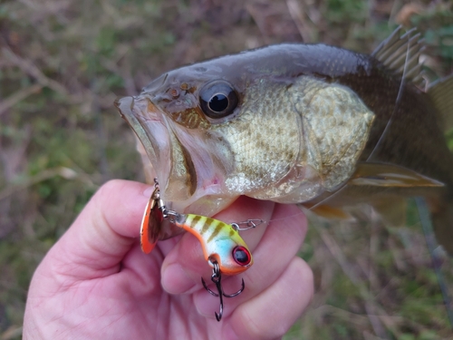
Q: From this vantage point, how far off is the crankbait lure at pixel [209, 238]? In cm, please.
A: 20.0
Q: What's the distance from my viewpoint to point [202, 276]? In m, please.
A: 0.223
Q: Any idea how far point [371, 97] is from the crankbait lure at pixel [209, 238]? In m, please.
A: 0.094
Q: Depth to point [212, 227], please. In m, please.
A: 0.202
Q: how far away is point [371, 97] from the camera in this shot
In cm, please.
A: 23.0
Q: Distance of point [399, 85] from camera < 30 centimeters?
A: Yep
